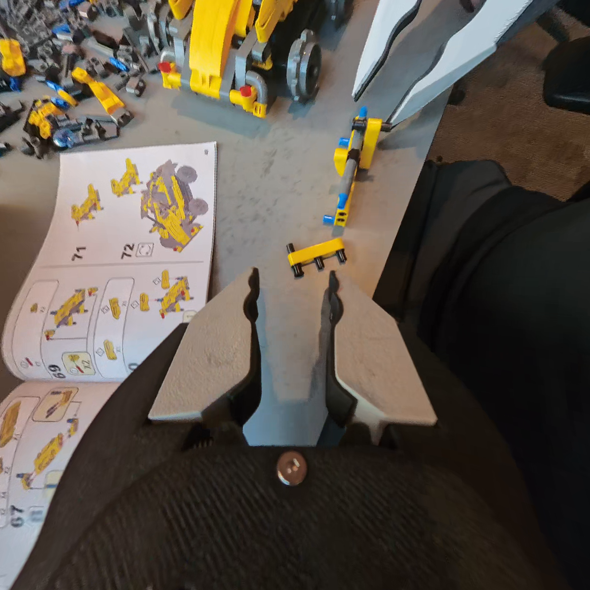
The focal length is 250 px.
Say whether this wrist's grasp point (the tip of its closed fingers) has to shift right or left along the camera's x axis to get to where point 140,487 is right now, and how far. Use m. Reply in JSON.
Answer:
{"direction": "left", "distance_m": 0.029}

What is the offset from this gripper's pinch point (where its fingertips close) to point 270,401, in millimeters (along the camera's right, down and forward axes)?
(-16, 85, 10)

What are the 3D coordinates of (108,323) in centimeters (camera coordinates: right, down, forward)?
(-12.1, 1.8, 16.0)

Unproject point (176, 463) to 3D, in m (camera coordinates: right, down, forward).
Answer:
(-0.024, 0.034, 0.050)

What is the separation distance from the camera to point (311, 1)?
19.1cm

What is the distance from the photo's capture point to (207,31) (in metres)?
0.16

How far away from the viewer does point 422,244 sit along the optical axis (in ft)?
0.86

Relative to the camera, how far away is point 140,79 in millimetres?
208

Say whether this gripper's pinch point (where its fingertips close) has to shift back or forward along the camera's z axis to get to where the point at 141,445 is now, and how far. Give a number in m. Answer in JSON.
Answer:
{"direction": "back", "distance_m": 0.095}

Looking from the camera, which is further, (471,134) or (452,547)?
(471,134)

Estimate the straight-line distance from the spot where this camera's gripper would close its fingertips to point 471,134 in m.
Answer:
1.19

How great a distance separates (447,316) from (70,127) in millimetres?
353

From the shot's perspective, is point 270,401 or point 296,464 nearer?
point 296,464

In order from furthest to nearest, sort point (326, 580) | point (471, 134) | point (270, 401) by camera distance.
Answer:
1. point (471, 134)
2. point (270, 401)
3. point (326, 580)

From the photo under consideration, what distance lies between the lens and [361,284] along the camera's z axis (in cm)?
17.3

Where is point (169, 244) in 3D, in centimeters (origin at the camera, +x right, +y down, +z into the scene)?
(-9.2, -3.7, 18.2)

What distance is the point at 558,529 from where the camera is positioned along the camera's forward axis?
142mm

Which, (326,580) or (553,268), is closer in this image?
(326,580)

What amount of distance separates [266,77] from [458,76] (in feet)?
0.43

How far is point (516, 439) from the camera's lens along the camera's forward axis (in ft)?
0.51

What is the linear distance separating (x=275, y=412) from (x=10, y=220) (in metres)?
0.26

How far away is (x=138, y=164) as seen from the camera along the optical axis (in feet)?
0.65

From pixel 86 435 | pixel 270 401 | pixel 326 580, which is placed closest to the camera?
pixel 326 580

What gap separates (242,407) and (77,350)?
0.15 m

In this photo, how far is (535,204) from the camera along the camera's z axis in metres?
0.25

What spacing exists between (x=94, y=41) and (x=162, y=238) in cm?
20.7

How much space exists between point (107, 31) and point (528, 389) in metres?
0.44
